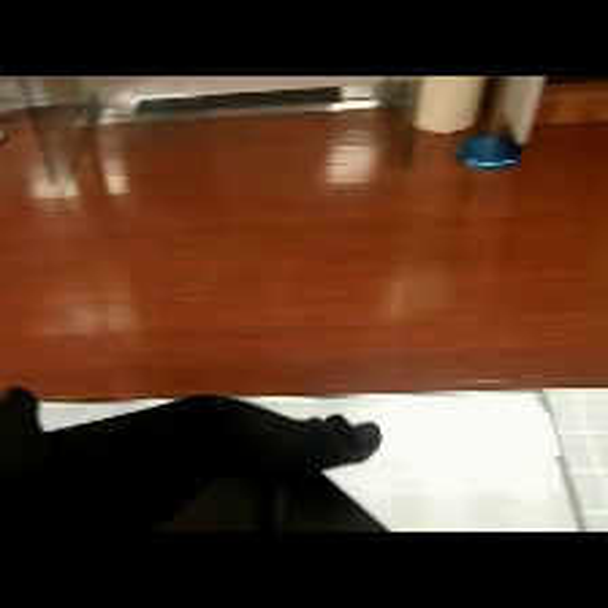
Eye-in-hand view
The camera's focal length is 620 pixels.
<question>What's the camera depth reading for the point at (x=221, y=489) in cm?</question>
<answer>Approx. 15.2 cm</answer>
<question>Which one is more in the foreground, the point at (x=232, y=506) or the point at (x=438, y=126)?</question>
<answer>The point at (x=232, y=506)</answer>
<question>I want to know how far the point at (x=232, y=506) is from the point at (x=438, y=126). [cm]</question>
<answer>Approx. 80.8 cm</answer>
